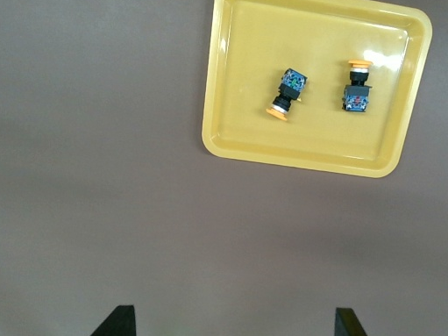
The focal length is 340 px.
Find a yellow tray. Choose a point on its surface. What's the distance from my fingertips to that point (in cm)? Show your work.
Where the fingertips would meet: pixel (238, 315), depth ≈ 16.4 cm
Yellow tray: pixel (271, 28), depth ≈ 53.0 cm
Forward = object depth - fingertip depth = 53.0 - 16.4 = 36.6 cm
Right of the fingertips ≈ 2.7 cm
Down from the fingertips ≈ -31.6 cm
Total distance = √(forward² + right² + down²) = √(36.6² + 2.7² + (-31.6)²) = 48.4 cm
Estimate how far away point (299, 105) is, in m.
0.569
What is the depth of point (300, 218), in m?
0.629
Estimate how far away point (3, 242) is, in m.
0.622
